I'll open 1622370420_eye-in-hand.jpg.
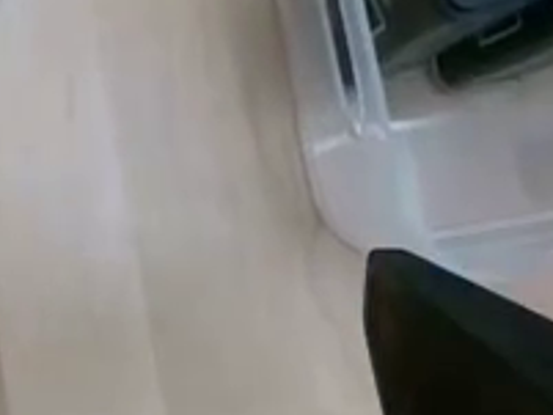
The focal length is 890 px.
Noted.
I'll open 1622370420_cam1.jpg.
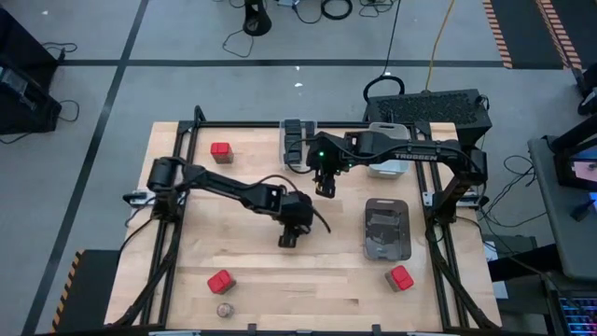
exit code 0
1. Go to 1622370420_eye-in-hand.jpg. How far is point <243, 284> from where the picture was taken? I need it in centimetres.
28.5
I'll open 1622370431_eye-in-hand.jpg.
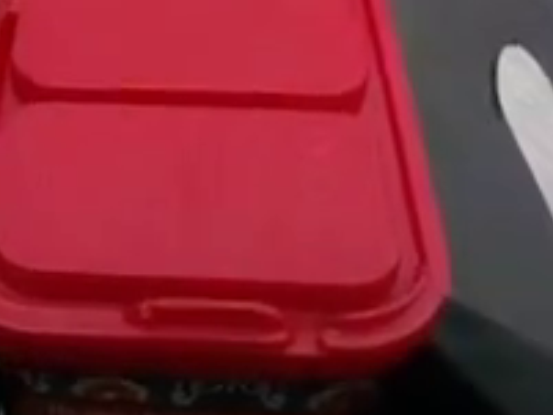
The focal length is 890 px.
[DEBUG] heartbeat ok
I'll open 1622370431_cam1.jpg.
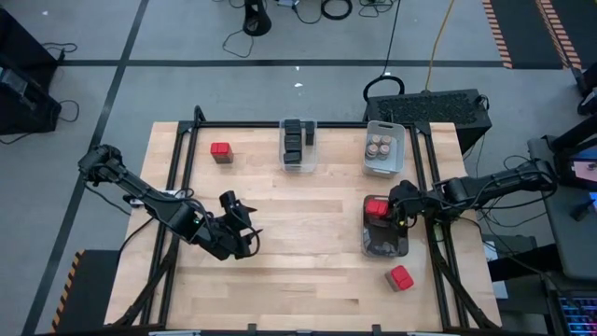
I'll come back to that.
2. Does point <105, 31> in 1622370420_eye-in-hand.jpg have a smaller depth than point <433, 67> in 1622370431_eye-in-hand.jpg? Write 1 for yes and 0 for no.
0
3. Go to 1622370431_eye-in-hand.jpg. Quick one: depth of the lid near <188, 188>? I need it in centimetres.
7.9
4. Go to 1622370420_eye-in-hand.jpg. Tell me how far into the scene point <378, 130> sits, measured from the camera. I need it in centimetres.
22.8
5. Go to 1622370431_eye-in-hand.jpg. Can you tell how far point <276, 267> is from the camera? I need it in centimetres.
7.7
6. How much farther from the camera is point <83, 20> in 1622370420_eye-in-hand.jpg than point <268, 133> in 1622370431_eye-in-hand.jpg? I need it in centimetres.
19.5
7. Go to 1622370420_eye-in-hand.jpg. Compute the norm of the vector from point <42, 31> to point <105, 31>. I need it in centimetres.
2.0
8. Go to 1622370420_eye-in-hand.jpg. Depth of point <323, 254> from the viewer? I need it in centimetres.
29.3
